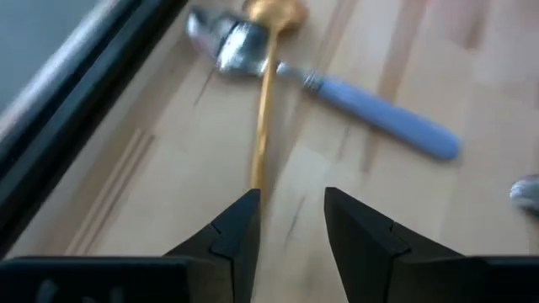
Q: With x increasing rightward in the image, would sorting the list [the gold spoon near 263,109, the blue-handled spoon near 370,104] by ascending x leave it unchanged?
(A) yes
(B) no
A: A
Q: From the camera's perspective, is 'to the right of the gold spoon near 263,109' a wrong description of where the blue-handled spoon near 370,104 is?
(A) no
(B) yes
A: A
